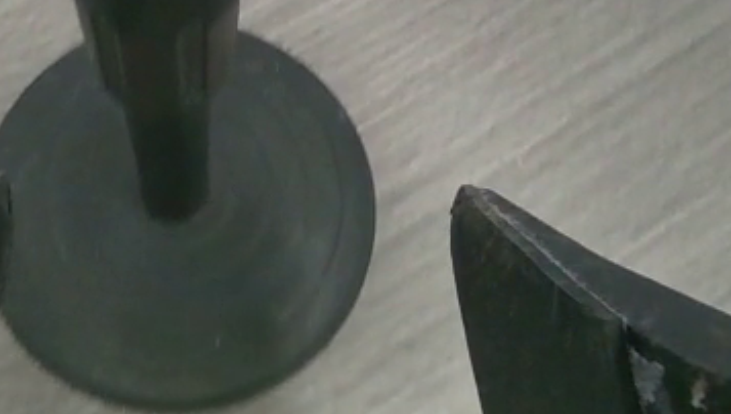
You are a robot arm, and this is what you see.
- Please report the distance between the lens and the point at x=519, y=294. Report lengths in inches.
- Depth: 4.7 inches.
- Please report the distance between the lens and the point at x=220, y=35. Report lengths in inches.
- Depth: 4.8 inches.
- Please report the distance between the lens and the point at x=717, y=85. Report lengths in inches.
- Depth: 11.4 inches.
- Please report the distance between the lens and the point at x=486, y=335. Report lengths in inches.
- Depth: 5.3 inches.
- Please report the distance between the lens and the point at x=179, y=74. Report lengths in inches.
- Depth: 4.9 inches.
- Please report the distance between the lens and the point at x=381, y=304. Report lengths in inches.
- Depth: 9.9 inches.
